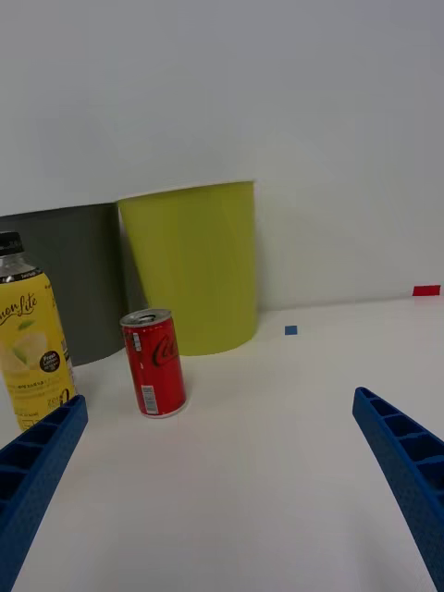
In camera coordinates, the yellow black-capped bottle near [31, 347] has a depth of 13.6 inches.
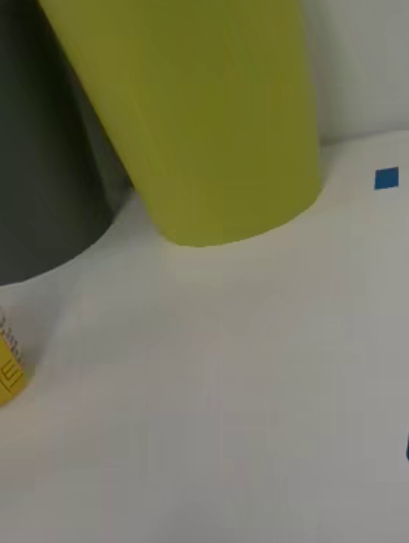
In camera coordinates, the green bin near [191, 59] has a depth of 15.1 inches.
